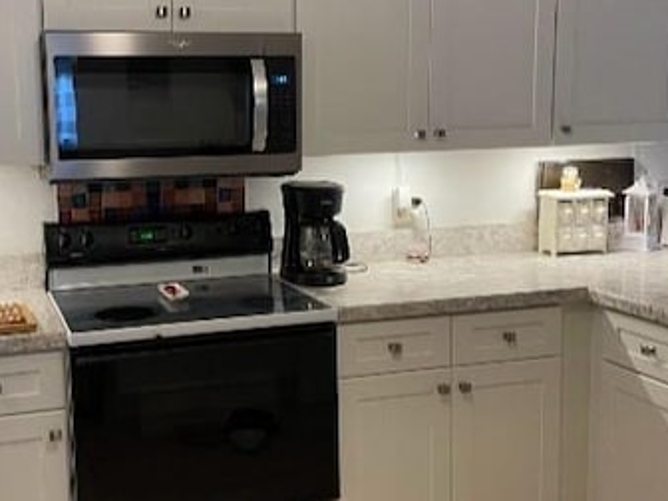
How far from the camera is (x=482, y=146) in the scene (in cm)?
321

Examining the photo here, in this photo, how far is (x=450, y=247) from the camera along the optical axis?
3479 mm

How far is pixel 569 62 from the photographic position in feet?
10.8

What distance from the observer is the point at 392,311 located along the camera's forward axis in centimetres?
275

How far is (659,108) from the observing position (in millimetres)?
3462

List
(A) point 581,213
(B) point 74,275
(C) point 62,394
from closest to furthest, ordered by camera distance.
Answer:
(C) point 62,394, (B) point 74,275, (A) point 581,213

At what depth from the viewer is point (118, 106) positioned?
2596mm

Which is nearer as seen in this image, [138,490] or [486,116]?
[138,490]

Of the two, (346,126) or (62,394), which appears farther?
(346,126)

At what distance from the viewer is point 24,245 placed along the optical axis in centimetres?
290

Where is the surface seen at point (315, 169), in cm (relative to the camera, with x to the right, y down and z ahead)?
(-7, -28, 325)

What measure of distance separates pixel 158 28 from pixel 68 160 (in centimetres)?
48

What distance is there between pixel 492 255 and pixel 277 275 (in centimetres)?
88

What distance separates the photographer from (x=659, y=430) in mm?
2788

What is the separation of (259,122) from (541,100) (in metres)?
1.08

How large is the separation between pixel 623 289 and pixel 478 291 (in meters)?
0.44

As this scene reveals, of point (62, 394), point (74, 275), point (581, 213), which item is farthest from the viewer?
point (581, 213)

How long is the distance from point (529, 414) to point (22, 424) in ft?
5.07

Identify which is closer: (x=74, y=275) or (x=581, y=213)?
(x=74, y=275)

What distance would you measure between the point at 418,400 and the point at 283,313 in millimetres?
529

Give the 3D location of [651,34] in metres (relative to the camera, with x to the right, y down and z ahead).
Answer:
(1.10, -0.76, 3.40)

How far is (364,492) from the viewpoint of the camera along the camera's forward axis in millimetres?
2812

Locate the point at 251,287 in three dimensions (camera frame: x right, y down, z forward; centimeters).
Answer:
(-26, 12, 291)
